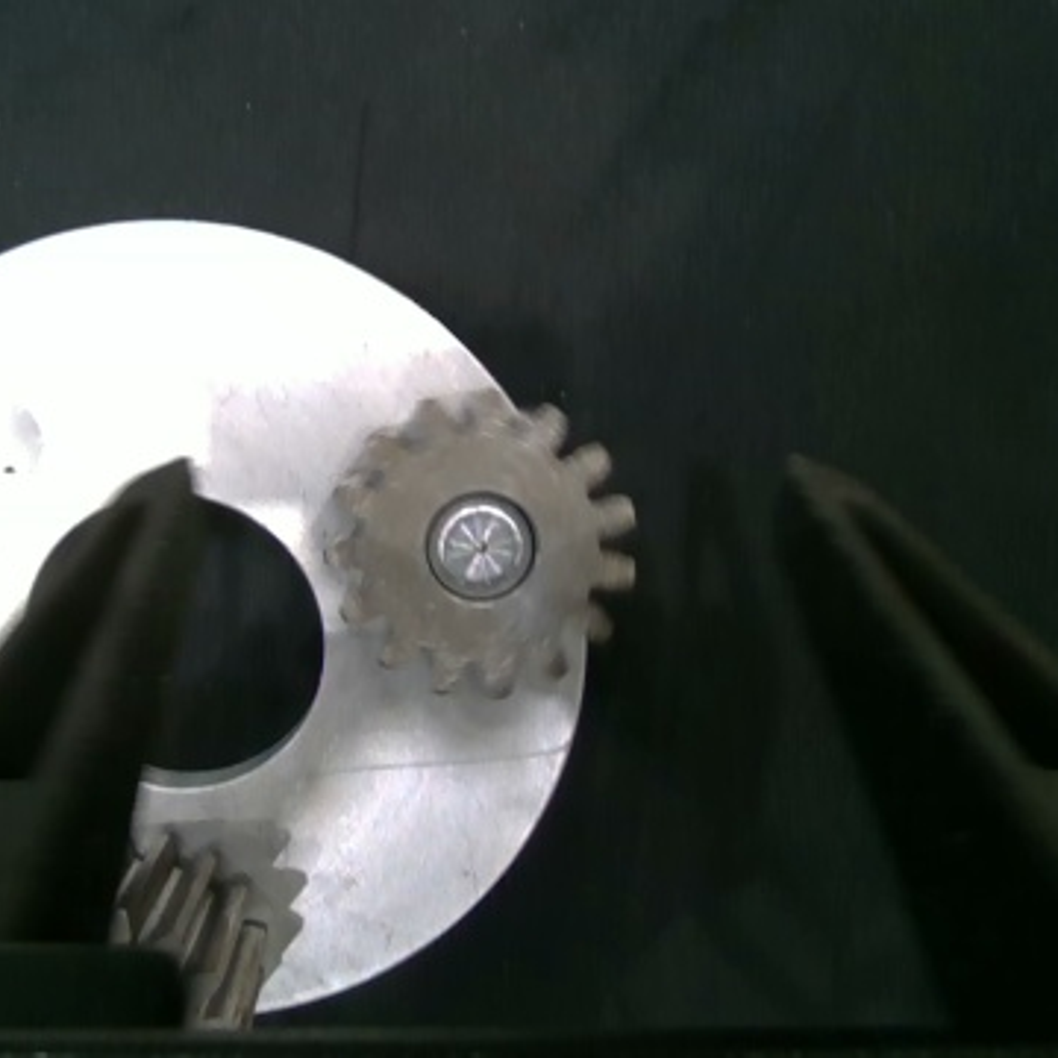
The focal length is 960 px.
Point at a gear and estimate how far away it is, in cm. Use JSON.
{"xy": [474, 559], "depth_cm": 12.1}
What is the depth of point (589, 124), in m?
0.15
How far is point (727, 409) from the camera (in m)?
0.16
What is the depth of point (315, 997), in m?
0.17
